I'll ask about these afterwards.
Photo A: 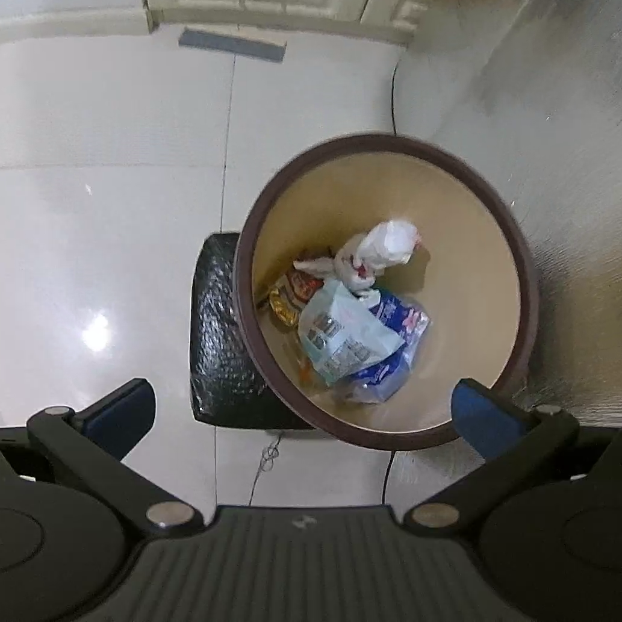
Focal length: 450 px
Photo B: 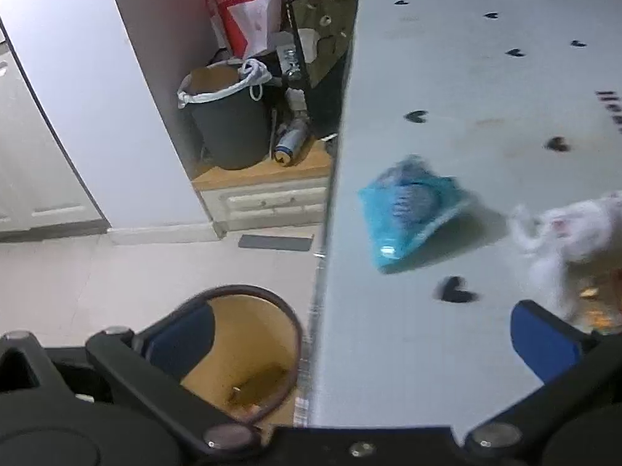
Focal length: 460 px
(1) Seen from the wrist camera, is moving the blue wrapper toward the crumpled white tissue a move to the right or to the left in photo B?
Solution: right
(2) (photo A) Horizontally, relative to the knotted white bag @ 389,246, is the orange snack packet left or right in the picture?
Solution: left
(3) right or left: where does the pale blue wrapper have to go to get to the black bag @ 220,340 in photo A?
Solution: left
